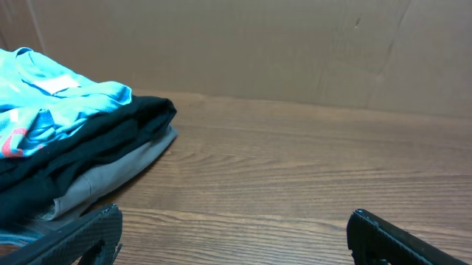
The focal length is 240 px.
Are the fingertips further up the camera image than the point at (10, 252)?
Yes.
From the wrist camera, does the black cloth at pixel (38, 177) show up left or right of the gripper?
I'm going with left.
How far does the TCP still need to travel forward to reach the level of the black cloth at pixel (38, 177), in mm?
100 mm in the pointing direction.
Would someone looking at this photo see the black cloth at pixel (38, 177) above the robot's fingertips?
Yes.
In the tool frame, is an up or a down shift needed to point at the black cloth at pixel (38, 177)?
Go down.
